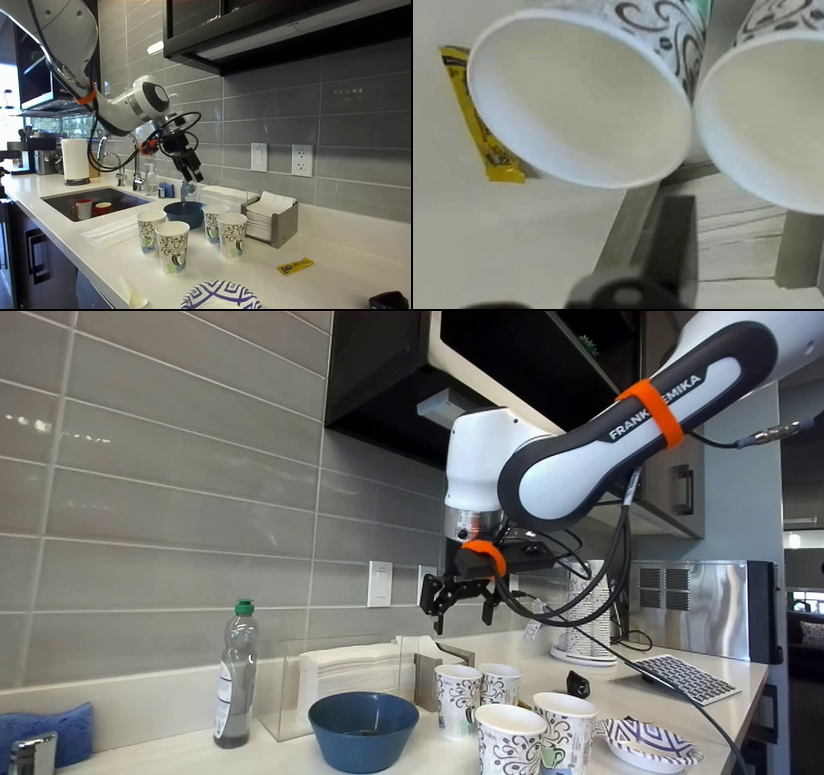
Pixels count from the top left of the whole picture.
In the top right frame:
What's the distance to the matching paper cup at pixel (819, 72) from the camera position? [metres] 0.265 metres
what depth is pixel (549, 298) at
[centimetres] 63.5 centimetres
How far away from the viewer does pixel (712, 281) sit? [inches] 15.5 inches
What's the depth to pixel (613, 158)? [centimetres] 32.0 centimetres
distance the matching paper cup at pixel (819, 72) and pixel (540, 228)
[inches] 13.4 inches
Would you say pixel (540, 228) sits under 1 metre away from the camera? Yes
